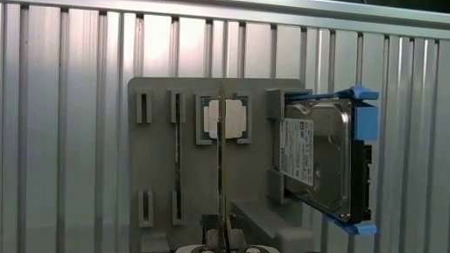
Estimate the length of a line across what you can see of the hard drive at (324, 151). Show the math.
True size ≈ 9.9 cm
Edge pixels: (324, 100), (324, 212)
Apparent size = 212 − 100 = 112 px
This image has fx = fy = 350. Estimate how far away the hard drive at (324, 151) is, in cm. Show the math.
Distance from the camera = focal length × true size ÷ apparent size = 350 × 9.9 ÷ 112 = 30.9 cm
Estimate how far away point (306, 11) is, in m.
0.429
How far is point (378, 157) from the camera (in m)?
0.455
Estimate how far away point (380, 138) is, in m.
0.455
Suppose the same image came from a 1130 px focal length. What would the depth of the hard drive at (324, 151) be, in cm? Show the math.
Distance from the camera = focal length × true size ÷ apparent size = 1130 × 9.9 ÷ 112 = 99.9 cm
